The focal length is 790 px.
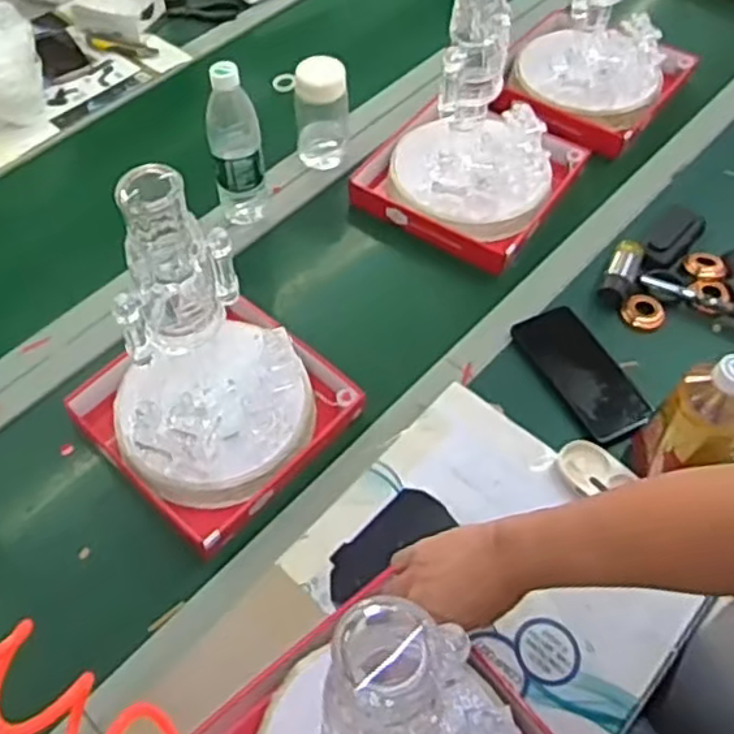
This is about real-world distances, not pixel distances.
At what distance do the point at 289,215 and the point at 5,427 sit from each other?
1.461 ft

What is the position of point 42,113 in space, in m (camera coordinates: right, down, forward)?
(-0.479, -0.373, 1.093)

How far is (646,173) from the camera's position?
1.06 m

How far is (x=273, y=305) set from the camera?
1.12 meters

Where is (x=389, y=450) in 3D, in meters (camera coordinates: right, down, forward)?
(0.021, 0.083, 0.822)

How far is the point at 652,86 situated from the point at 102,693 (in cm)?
96.5

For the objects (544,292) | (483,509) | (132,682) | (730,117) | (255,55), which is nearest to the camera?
(132,682)

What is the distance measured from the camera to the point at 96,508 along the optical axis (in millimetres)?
795

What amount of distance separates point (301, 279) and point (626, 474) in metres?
0.50

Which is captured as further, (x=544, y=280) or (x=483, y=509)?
(x=544, y=280)

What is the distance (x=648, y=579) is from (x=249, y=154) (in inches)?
24.55

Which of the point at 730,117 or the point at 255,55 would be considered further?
the point at 255,55

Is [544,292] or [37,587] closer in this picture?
[37,587]

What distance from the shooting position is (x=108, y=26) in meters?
1.19

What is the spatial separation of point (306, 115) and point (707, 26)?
29.02 inches

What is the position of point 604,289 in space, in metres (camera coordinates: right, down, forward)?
(0.264, -0.090, 0.916)

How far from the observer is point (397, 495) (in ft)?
2.63

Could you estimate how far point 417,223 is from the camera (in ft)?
3.20

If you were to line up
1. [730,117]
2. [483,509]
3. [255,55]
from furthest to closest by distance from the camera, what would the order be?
1. [255,55]
2. [730,117]
3. [483,509]

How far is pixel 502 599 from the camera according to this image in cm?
61.1

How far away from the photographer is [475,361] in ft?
2.91

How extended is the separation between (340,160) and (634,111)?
0.40 metres

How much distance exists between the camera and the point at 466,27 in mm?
817
